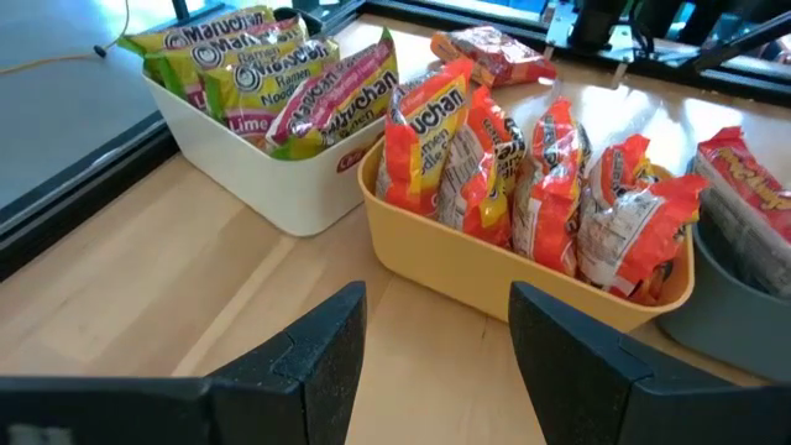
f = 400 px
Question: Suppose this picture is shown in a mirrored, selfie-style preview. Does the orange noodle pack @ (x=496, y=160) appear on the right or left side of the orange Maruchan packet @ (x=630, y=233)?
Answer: right

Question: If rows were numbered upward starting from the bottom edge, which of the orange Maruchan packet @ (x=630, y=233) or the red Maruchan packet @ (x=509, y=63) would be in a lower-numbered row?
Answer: the orange Maruchan packet

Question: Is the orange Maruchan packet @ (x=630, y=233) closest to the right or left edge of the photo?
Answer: right

